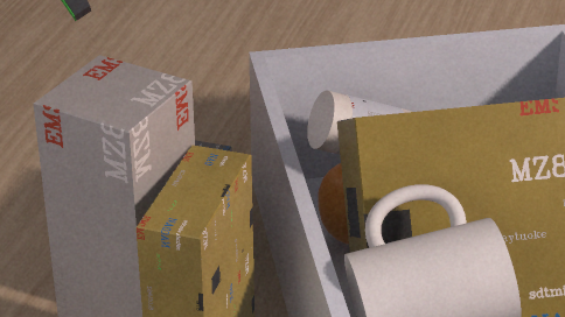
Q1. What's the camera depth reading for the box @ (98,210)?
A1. approx. 83.3 cm

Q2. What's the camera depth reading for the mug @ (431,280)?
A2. approx. 82.6 cm

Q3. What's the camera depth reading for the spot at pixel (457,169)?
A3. approx. 91.8 cm

